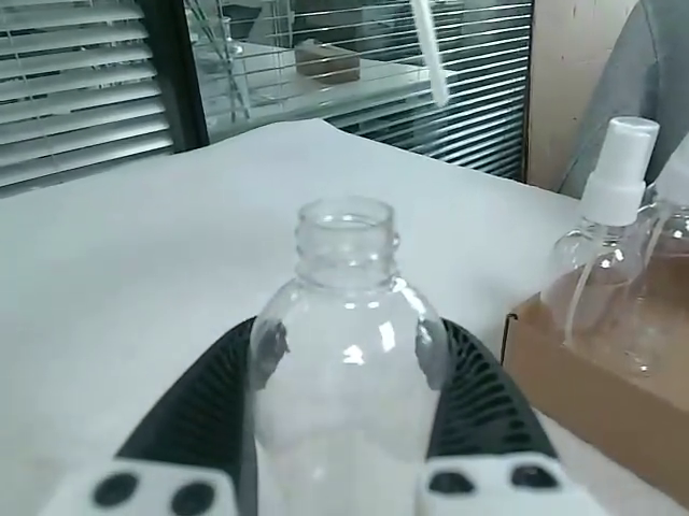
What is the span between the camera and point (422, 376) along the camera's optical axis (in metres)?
0.108

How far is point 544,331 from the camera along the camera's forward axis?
0.806 feet

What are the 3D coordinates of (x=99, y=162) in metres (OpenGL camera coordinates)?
(-0.315, 0.119, -0.605)

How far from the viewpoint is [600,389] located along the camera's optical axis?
224 mm

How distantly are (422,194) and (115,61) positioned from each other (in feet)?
1.365

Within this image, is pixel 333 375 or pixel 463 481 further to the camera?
pixel 333 375

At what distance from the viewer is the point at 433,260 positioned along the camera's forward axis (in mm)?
397

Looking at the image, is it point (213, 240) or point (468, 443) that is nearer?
point (468, 443)

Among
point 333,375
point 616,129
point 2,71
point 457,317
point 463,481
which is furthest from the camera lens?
point 2,71

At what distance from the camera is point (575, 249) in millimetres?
227

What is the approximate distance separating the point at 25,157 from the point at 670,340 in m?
0.653

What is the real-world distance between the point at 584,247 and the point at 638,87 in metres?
0.291

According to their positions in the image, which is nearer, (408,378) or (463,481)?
(463,481)

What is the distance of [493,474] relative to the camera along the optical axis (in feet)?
0.248

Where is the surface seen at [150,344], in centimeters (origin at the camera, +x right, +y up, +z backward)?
(-13.0, -5.5, -31.0)

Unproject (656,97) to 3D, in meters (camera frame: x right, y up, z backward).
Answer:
(0.265, 0.141, -0.426)

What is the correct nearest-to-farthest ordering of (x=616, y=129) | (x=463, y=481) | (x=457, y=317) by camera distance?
1. (x=463, y=481)
2. (x=616, y=129)
3. (x=457, y=317)

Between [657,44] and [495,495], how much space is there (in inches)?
18.17

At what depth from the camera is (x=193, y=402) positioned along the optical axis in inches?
3.78

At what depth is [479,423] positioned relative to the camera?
9.2 centimetres

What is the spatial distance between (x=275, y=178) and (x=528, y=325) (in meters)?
0.367

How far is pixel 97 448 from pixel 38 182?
1.450 feet

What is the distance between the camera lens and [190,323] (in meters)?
0.328
